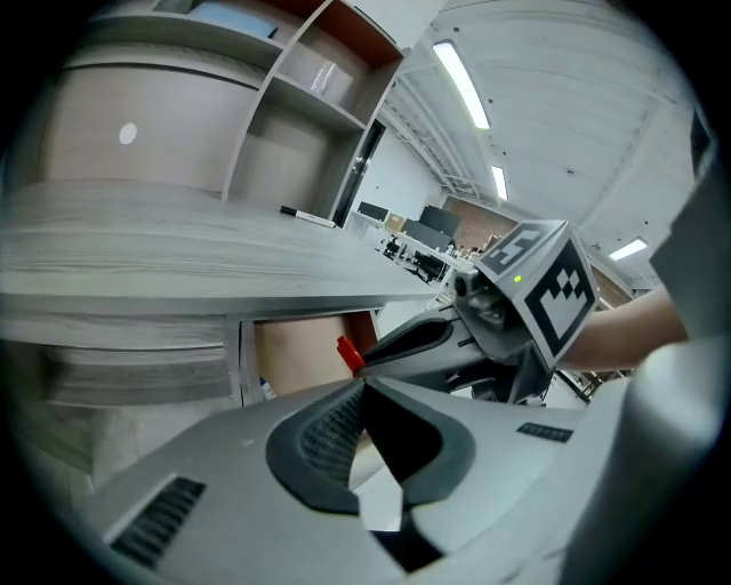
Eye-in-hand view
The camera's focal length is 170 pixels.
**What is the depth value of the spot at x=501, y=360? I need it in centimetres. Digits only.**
7.4

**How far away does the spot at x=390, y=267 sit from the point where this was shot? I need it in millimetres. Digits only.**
295

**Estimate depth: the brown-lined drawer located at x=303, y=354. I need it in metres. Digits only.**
0.224

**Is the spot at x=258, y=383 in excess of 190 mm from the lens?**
no

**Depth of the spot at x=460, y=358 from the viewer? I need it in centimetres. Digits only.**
9.2

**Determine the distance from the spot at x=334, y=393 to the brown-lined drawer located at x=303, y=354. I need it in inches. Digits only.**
6.3

